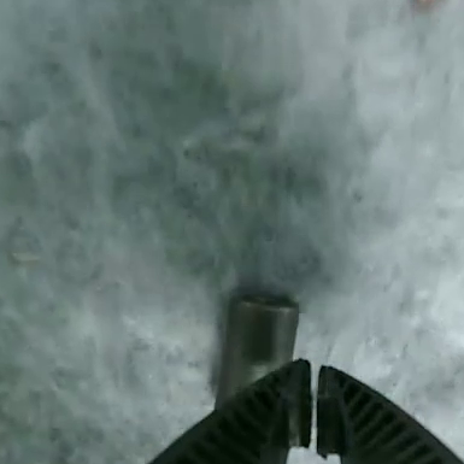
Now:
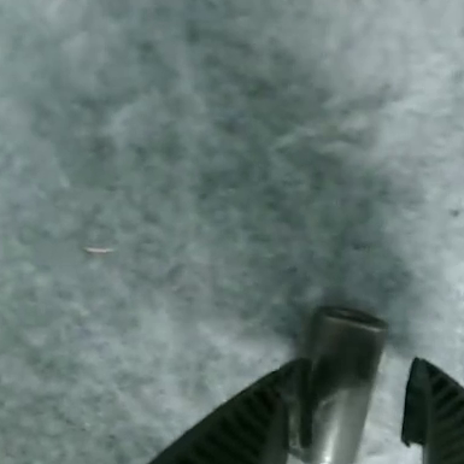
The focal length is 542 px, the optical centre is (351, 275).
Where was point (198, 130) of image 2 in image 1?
[106, 138]
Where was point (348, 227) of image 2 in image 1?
[259, 218]
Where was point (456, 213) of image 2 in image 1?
[359, 199]
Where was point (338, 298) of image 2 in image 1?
[254, 285]
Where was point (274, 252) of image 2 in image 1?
[191, 247]
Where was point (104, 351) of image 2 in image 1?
[39, 352]
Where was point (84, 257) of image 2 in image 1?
[12, 266]
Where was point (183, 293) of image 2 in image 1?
[107, 292]
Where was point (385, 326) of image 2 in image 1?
[300, 307]
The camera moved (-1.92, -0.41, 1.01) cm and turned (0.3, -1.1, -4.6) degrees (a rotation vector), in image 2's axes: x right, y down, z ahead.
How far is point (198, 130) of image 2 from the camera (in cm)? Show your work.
Match in image 1: (106, 138)
Lens distortion: small
Corrected for the turn = (106, 138) rotated by (-0.3, 1.1, 4.6) degrees = (130, 124)
Parallax in x = 130 - 198 = -68 px
Pixels from centre = 130 - 351 = -221 px
Depth = (focal length * move right - pixels from centre * move ahead) / parallax = (542 * (-1.92) - (-221) * 1.01) / (-68) = (-1040.64 - (-223.21)) / (-68) = -817.43 / (-68) = 12.0 cm
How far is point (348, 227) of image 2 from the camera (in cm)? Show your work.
Match in image 1: (259, 218)
Lens distortion: small
Corrected for the turn = (259, 218) rotated by (-0.3, 1.1, 4.6) degrees = (274, 214)
Parallax in x = 274 - 348 = -74 px
Pixels from centre = 274 - 351 = -77 px
Depth = (focal length * move right - pixels from centre * move ahead) / parallax = (542 * (-1.92) - (-77) * 1.01) / (-74) = (-1040.64 - (-77.77)) / (-74) = -962.87 / (-74) = 13.0 cm
